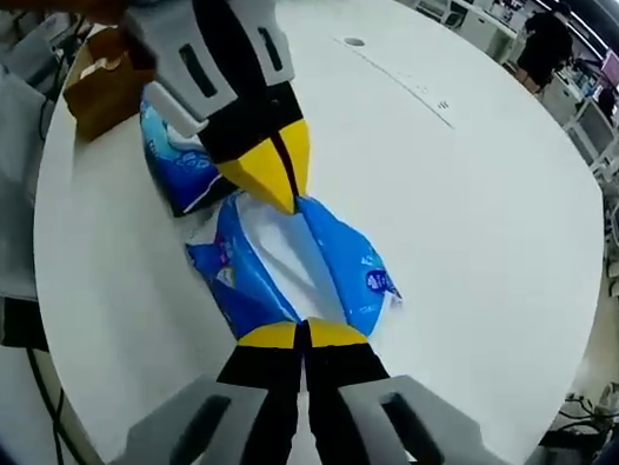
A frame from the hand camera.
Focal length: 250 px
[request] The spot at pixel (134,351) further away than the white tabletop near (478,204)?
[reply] No.
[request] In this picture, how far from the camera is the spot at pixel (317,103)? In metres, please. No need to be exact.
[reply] 0.27
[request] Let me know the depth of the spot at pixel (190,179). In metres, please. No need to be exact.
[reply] 0.17
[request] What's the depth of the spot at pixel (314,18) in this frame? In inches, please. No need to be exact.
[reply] 16
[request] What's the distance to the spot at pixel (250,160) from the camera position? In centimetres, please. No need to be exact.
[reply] 10
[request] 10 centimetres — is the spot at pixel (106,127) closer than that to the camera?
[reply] No.
